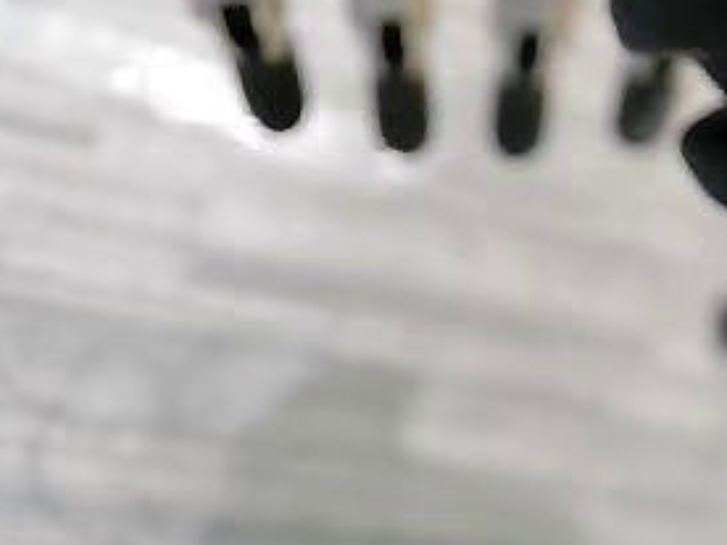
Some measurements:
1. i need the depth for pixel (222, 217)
634mm
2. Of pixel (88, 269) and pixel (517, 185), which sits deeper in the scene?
Pixel (517, 185)
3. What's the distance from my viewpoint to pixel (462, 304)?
653mm
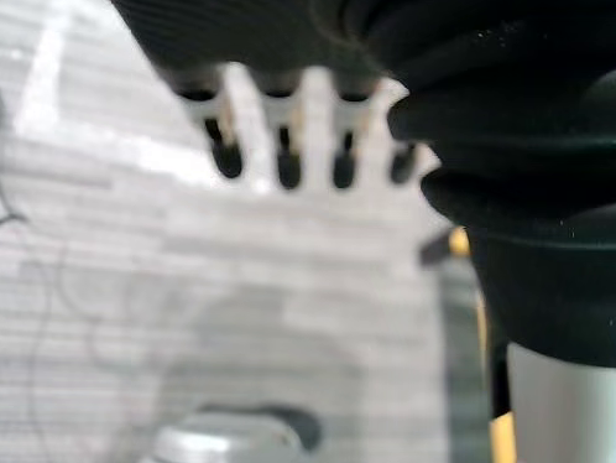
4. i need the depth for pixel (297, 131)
187mm
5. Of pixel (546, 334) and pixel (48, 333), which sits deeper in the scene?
Pixel (48, 333)
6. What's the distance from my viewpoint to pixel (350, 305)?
638mm
